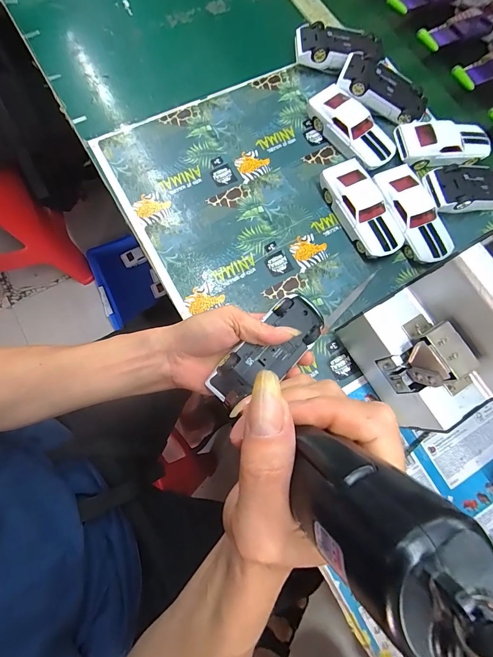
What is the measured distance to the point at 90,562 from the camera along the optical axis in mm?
377

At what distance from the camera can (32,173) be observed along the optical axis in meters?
0.699

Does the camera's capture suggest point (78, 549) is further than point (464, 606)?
Yes

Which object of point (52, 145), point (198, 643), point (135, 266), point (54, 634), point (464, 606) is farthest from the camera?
point (135, 266)

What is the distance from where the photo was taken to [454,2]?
19.31 inches

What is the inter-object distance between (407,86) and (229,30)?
11.10 inches

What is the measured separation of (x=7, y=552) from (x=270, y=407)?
327 millimetres

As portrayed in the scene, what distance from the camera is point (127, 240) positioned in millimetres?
1109

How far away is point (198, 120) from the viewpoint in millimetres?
431

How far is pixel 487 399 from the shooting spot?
28.7cm

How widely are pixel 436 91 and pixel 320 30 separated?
0.223m

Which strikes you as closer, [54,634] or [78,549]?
[54,634]

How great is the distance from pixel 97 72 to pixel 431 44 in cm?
48.2

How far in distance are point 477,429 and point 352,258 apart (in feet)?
0.776

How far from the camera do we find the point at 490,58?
18.19 inches

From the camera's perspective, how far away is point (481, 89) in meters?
0.491

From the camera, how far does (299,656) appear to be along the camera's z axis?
0.915 meters

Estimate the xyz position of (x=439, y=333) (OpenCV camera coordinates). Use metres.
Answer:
(0.162, 0.003, 0.274)

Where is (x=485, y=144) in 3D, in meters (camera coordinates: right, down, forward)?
(0.317, -0.245, 0.428)

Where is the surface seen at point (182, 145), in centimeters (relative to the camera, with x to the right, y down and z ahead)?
(-8.5, -24.2, 41.6)

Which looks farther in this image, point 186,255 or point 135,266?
point 135,266

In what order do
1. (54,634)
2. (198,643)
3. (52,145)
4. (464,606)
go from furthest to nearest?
(52,145) > (54,634) > (198,643) > (464,606)

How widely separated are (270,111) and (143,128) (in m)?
0.175
